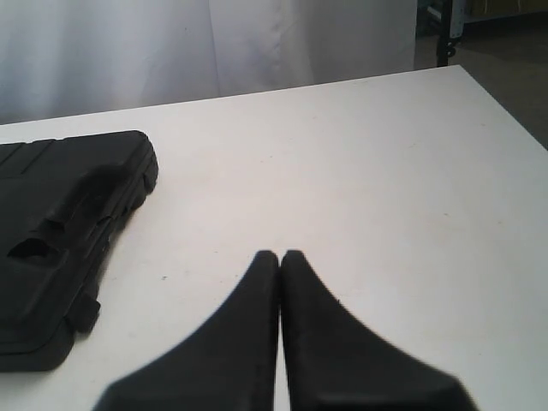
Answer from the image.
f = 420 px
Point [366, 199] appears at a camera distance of 42.1 centimeters.
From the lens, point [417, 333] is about 29.5 centimeters away.
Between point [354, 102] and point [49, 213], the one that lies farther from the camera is point [354, 102].
